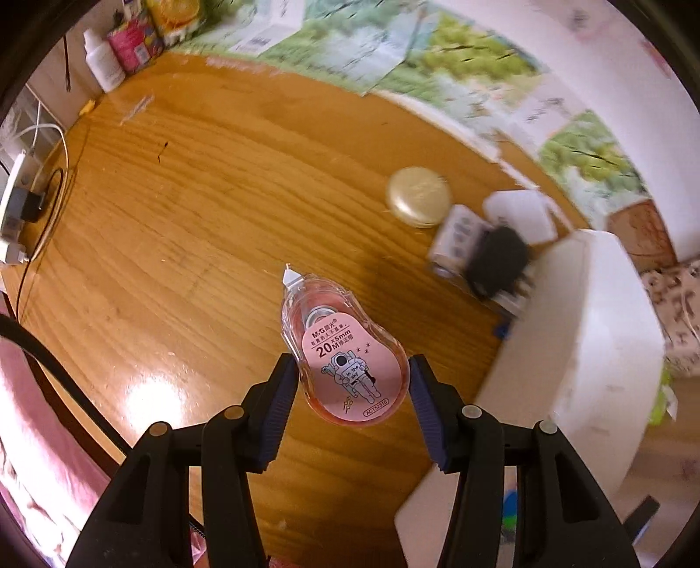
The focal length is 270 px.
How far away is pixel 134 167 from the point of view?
0.625 ft

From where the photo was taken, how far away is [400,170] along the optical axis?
0.225 m

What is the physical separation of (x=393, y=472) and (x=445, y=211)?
0.730 feet

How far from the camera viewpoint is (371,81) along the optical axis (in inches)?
9.52

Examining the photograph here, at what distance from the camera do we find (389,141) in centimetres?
22.9

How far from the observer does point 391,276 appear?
0.685ft

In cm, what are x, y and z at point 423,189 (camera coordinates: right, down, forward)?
(6.1, -8.6, 20.9)

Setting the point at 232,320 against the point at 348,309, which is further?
the point at 232,320

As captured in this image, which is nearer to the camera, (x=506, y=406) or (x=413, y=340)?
(x=506, y=406)

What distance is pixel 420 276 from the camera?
212 millimetres

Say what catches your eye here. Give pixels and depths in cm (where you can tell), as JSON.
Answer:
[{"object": "white box", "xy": [521, 214], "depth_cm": 20.4}, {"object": "pink correction tape dispenser", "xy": [346, 350], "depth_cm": 10.7}, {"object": "round gold tin", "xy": [418, 197], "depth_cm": 20.8}, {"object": "white storage bin", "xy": [600, 332]}]

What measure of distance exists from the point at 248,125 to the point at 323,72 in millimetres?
118

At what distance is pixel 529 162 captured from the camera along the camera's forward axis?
0.848 ft

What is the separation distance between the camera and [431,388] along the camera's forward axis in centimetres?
8.7

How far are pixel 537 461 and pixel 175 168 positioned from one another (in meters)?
0.311

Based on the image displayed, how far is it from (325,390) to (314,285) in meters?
0.044

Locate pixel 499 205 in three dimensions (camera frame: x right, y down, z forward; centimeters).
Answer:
(14.4, -8.3, 22.2)
